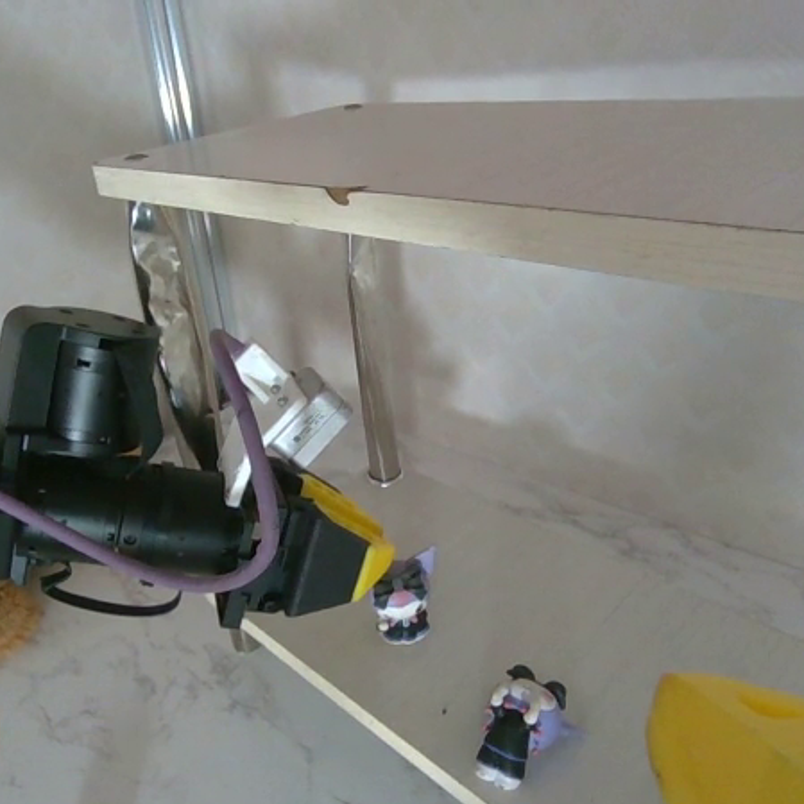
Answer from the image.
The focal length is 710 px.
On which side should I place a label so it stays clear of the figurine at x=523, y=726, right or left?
left
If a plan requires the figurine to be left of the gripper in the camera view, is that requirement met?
no
